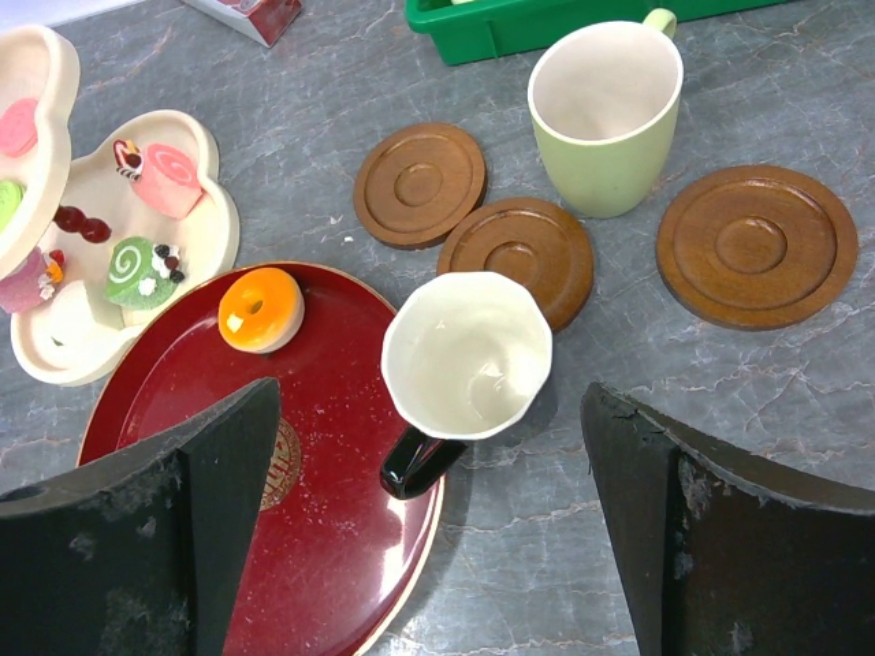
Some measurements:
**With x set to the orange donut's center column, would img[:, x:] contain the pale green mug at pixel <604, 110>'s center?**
Yes

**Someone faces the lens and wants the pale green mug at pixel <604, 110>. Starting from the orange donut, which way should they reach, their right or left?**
Left

